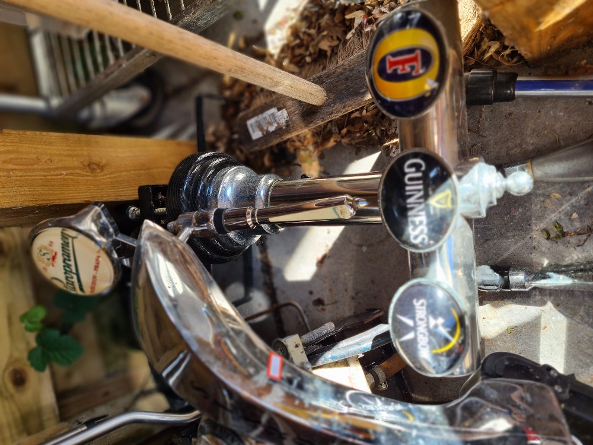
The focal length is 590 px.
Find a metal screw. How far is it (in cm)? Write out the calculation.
Position in the image: (136, 212)
Edges: (127, 213), (166, 211)
Apparent span = √((166 − 127)² + (213 − 211)²) = 39 px
Real span ≈ 4.8 cm
Distance = focal length × real span / apparent span = 590 × 4.8 / 39 = 72.6 cm
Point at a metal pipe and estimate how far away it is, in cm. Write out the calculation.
Position in the image: (326, 187)
Edges: (270, 193), (378, 183)
Apparent span = √((378 − 270)² + (193 − 183)²) = 108 px
Real span ≈ 11.4 cm
Distance = focal length × real span / apparent span = 590 × 11.4 / 108 = 62.3 cm
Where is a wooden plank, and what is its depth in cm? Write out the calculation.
Position in the image: (308, 115)
Edges: (241, 141), (364, 76)
Apparent span = √((364 − 241)² + (141 − 76)²) = 139 px
Real span ≈ 17.1 cm
Distance = focal length × real span / apparent span = 590 × 17.1 / 139 = 72.6 cm
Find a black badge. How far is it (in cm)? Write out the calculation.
Position in the image: (405, 64)
Edges: (401, 117), (410, 8)
Apparent span = √((410 − 401)² + (117 − 8)²) = 109 px
Real span ≈ 10.3 cm
Distance = focal length × real span / apparent span = 590 × 10.3 / 109 = 55.8 cm
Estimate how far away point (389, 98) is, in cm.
57.5
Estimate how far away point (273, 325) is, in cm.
87.9
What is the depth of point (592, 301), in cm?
66.2
